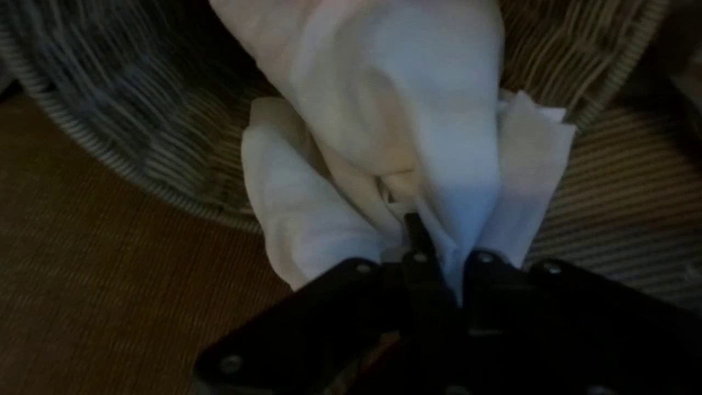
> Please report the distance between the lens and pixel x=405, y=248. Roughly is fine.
approx. 0.15 m
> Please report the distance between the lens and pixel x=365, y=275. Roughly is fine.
approx. 0.12 m
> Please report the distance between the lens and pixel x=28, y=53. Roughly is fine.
approx. 0.19 m
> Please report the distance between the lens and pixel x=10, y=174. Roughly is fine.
approx. 0.37 m
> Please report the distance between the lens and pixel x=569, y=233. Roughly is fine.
approx. 0.27 m
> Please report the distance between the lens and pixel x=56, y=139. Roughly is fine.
approx. 0.39 m
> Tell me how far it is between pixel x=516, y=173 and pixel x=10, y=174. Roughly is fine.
approx. 0.43 m
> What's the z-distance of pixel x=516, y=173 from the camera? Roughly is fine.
approx. 0.16 m
